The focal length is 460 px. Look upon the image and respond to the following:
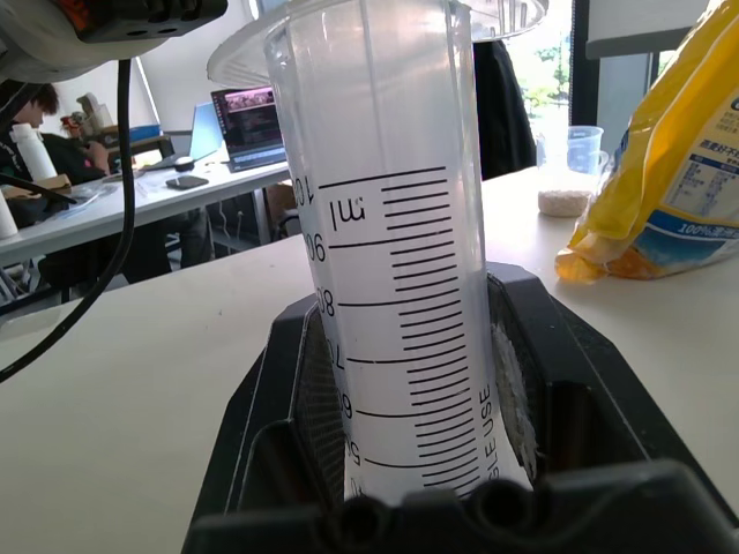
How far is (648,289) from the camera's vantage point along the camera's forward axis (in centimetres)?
32.4

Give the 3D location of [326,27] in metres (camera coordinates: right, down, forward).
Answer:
(-0.006, -0.039, 0.070)

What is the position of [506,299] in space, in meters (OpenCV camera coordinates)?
(0.023, 0.004, 0.075)

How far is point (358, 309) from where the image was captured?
0.077m

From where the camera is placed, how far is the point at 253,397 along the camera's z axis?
0.067 m

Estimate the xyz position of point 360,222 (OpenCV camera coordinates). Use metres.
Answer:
(-0.001, -0.009, 0.073)

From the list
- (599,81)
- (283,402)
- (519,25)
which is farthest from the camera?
(599,81)

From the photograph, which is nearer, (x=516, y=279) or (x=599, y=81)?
(x=516, y=279)

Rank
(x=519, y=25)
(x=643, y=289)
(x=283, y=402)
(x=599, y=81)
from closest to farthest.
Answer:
(x=283, y=402) → (x=519, y=25) → (x=643, y=289) → (x=599, y=81)

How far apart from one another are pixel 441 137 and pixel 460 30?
0.019m

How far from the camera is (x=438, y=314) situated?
2.98 inches

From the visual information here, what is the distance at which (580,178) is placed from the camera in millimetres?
483

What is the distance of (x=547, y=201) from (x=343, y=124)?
480mm

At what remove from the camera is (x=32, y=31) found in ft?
0.547

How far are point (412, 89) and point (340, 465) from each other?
0.063m

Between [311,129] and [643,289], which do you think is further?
[643,289]

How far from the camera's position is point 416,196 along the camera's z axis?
7.1 centimetres

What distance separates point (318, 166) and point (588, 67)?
0.915 meters

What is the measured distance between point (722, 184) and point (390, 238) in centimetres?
32.1

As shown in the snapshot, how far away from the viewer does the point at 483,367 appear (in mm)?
82

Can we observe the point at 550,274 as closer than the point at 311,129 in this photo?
No

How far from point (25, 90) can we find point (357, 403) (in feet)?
0.716

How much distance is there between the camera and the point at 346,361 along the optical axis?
0.081m
